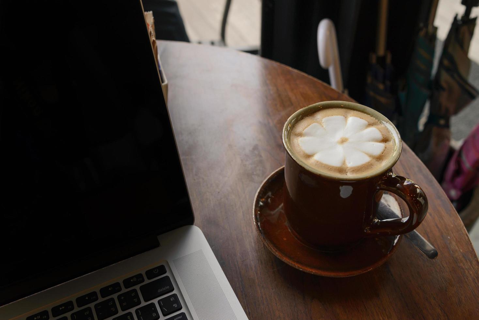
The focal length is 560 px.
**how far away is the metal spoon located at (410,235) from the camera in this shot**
46.5 cm

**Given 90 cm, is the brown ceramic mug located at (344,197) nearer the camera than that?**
yes

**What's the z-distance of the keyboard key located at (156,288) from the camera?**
42.9 cm

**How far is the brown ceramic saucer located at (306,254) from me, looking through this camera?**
45.5 cm

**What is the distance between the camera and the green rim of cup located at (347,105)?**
45.6 cm

